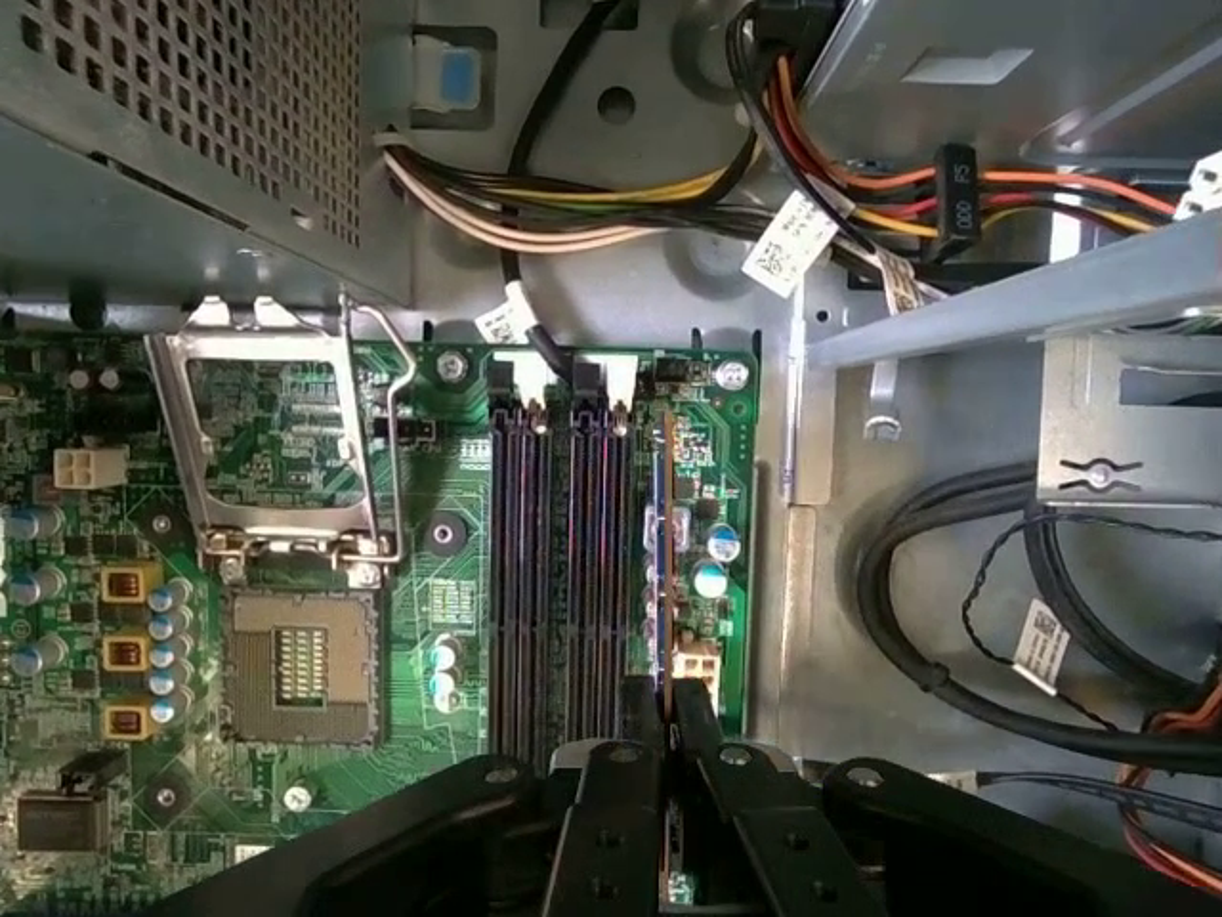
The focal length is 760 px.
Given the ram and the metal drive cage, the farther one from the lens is the ram.
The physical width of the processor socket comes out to 4.0 centimeters.
